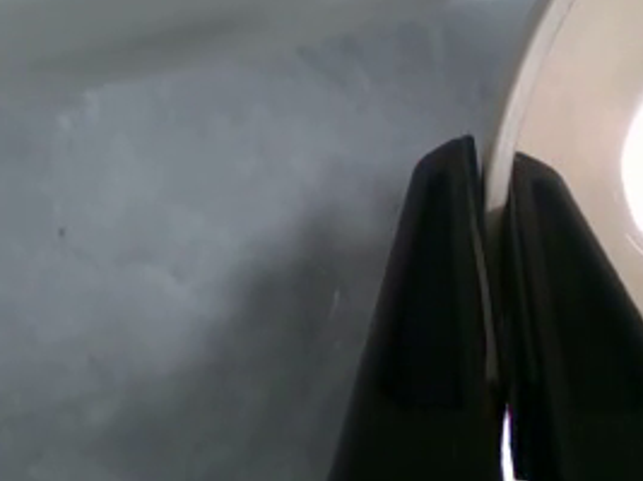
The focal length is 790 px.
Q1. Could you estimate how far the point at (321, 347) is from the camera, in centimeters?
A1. Roughly 66.7 centimeters.

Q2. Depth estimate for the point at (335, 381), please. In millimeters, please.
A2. Roughly 671 millimeters.

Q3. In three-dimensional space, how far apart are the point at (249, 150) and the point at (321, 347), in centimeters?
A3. Roughly 17.4 centimeters.

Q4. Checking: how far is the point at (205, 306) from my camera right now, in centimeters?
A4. Roughly 66.2 centimeters.

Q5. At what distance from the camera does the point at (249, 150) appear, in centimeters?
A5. Roughly 66.1 centimeters.

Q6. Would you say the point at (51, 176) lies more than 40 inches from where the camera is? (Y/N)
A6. N.

